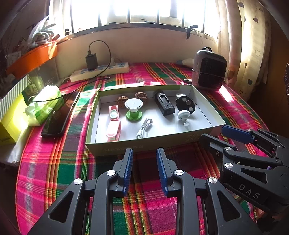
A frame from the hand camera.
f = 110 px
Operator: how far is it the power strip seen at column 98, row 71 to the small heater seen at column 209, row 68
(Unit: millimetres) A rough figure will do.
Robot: 394
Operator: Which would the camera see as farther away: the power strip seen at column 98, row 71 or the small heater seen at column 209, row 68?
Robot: power strip
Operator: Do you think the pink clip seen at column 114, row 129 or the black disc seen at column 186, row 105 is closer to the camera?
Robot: pink clip
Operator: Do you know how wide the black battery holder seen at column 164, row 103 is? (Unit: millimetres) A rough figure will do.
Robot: 27
